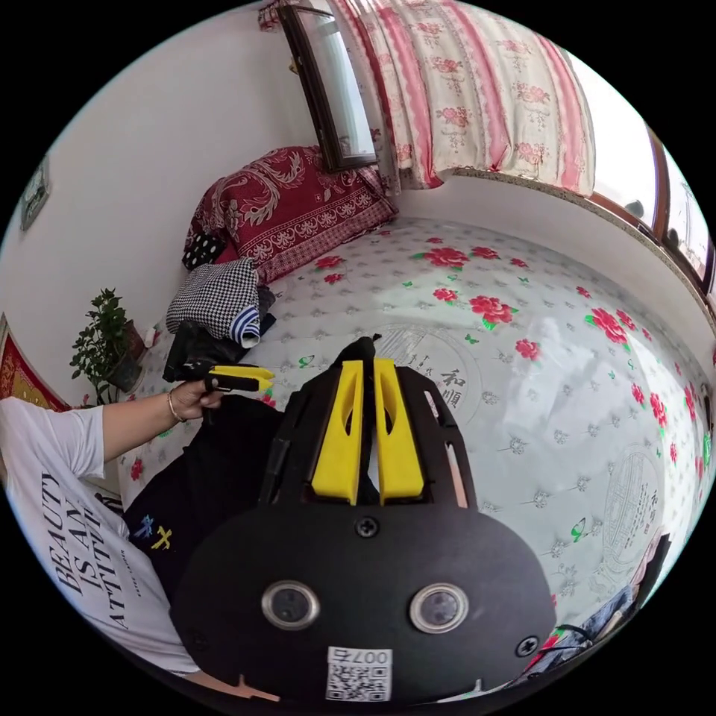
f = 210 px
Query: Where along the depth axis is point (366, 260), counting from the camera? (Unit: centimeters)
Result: 108.3 centimeters
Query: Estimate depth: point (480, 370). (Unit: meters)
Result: 0.563 meters
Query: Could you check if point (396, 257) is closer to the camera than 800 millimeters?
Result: no
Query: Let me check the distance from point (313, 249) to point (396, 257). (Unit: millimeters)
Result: 542 millimeters
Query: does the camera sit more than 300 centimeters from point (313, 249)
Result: no
